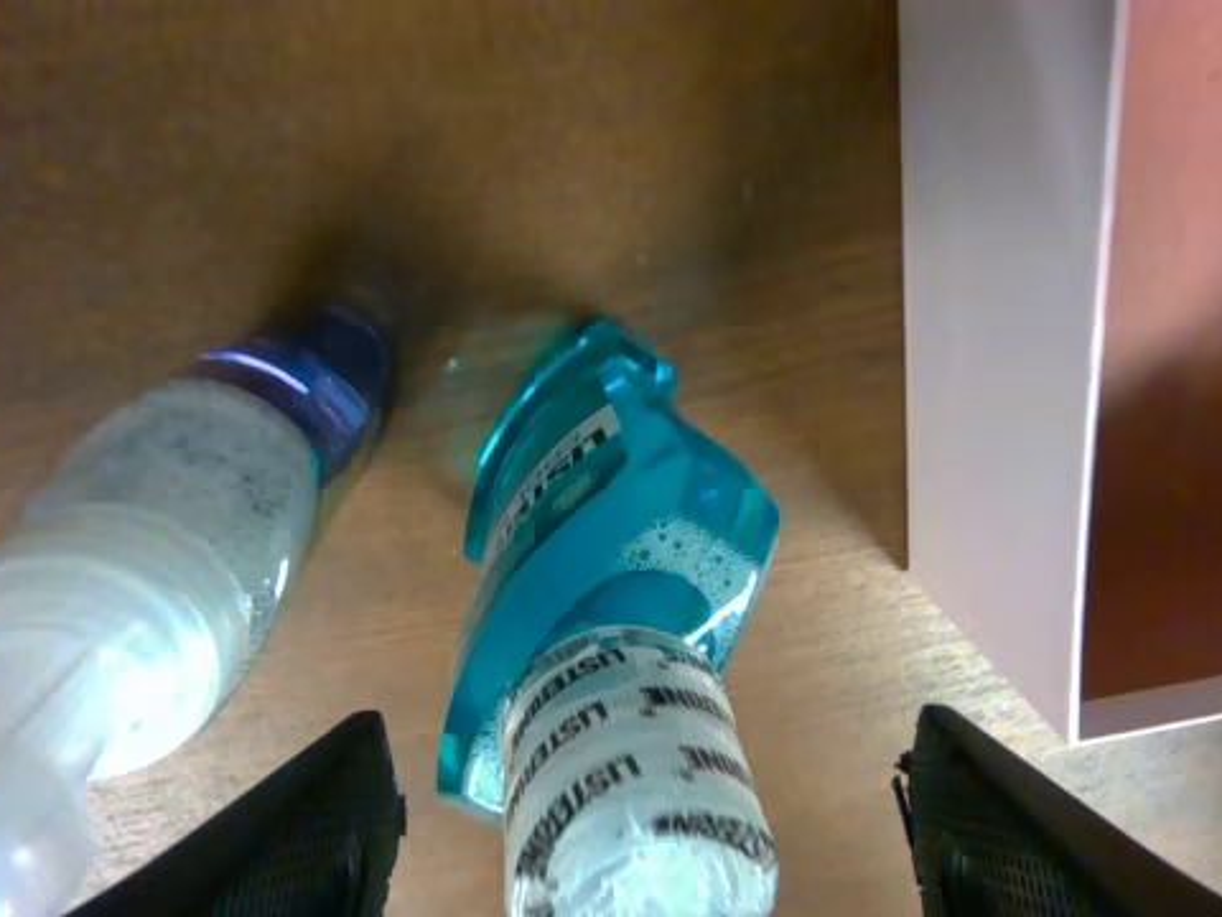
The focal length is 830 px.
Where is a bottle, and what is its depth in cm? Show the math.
Location: (100, 627)
Edge pixels: (5, 537), (220, 705)
Apparent size = sqrt((220 - 5)^2 + (705 - 537)^2) = 273 px
Actual size ≈ 4.0 cm
Distance = focal length * actual size / apparent size = 830 * 4.0 / 273 = 12.2 cm
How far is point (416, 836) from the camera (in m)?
0.295
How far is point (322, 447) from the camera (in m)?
0.164
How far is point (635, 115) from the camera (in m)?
0.228
